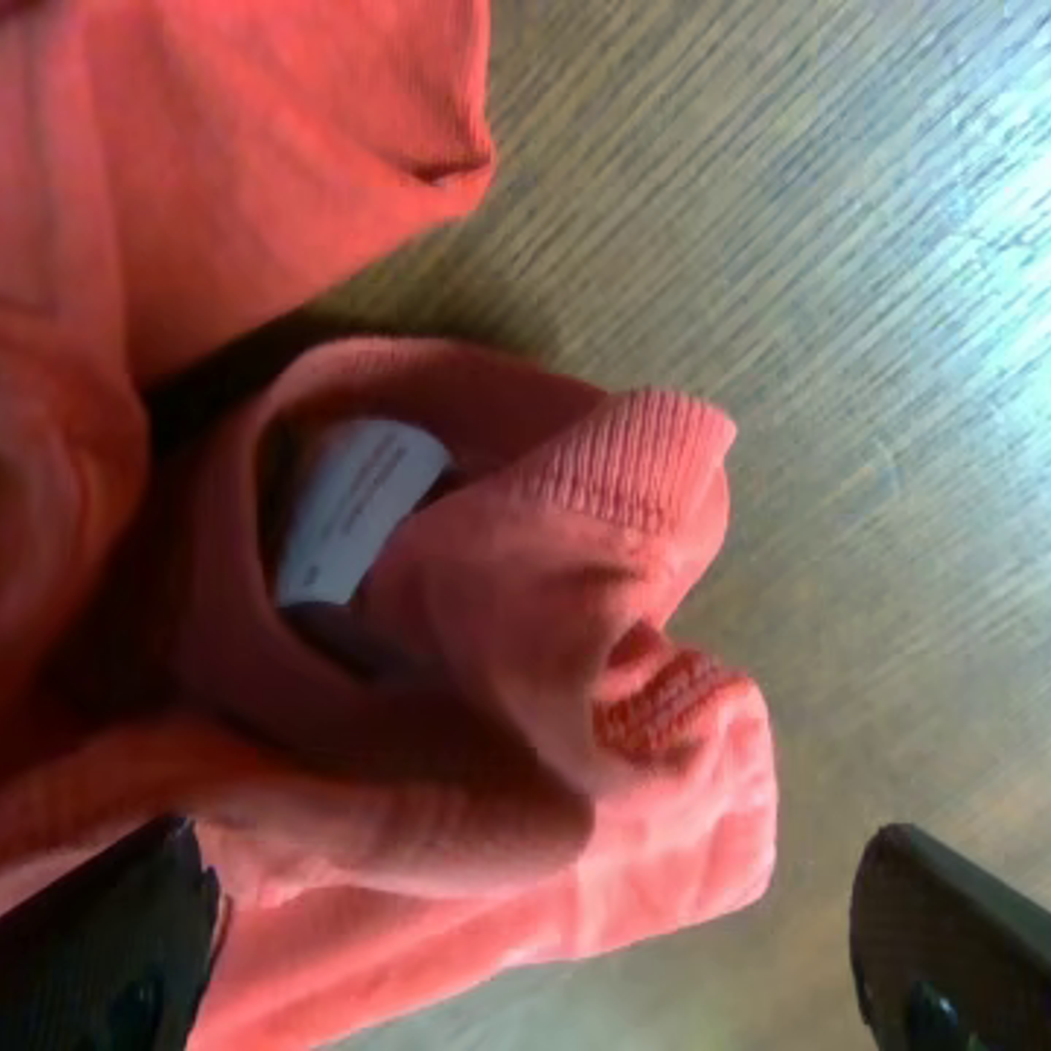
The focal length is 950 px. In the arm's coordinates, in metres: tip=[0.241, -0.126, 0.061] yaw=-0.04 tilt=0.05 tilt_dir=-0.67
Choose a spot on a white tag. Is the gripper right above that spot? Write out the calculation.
White tag: at (378, 465)
Spot straight below the gripper: (520, 705)
Error right in the image ≈ -0.019 m
Error up in the image ≈ 0.021 m
Image right, in the arm's axes = (cos(yaw), sin(yaw)) = (cos(-0.04), sin(-0.04)) = (0.999, -0.040)
Image up, in the arm's axes = (-sin(yaw), cos(yaw)) = (0.040, 0.999)
Move = error right × image right + error up × image up = -0.019 × (0.999, -0.040) + 0.021 × (0.040, 0.999) = (-0.018, 0.022) m
New position = tip + move = (0.241, -0.126) + (-0.018, 0.022) = (0.223, -0.104) m
Length of the move = √((-0.018)² + 0.022²) = 0.028 m
Lined up (within 0.02 m)? 0.028 ≥ 0.02, so no
